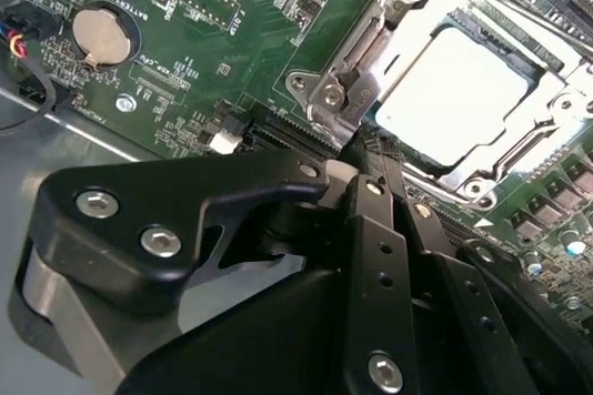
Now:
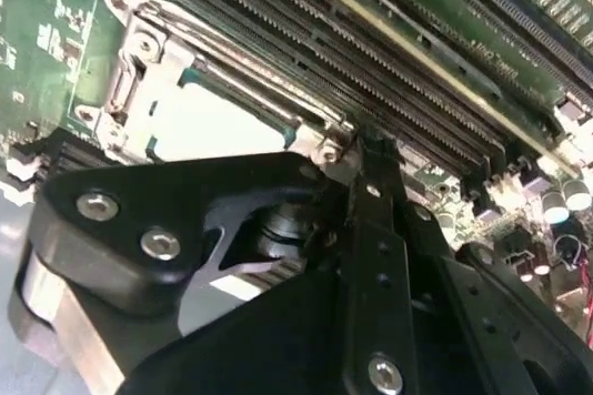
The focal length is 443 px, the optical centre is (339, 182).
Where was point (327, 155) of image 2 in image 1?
[564, 105]
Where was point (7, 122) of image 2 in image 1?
[197, 102]
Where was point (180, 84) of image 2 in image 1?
[434, 33]
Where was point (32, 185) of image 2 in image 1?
hidden
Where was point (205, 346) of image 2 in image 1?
on the gripper
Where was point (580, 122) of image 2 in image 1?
out of view
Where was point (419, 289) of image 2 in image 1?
on the gripper
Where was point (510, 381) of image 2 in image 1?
on the gripper
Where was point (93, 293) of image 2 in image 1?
on the gripper
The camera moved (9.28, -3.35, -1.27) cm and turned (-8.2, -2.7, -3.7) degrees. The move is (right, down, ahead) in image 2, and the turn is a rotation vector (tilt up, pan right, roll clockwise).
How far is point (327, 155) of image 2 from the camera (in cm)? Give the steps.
Same point in image 1: (564, 105)
Lens distortion: small
With the camera's turn undone = (564, 105) rotated by (8.2, 2.7, 3.7) degrees = (606, 51)
Disparity in x = 606 - 327 = 279 px
Pixels from centre = 606 - 339 = 267 px
Depth = (focal length × move right - pixels from centre × move ahead) / disparity = (443 × 9.28 - 267 × (-1.27)) / 279 = (4111.04 - (-339.09)) / 279 = 4450.13 / 279 = 16.0 cm
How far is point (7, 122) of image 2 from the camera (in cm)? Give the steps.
Same point in image 1: (197, 102)
Lens distortion: too large to triangulate
Estimated depth ≈ 17.9 cm
